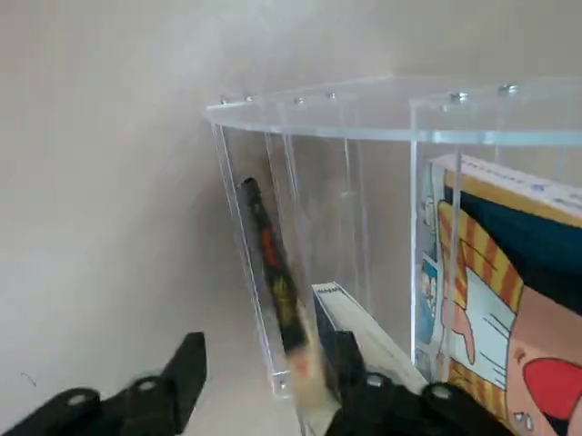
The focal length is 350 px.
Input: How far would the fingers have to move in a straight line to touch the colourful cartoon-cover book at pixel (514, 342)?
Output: approx. 0.094 m
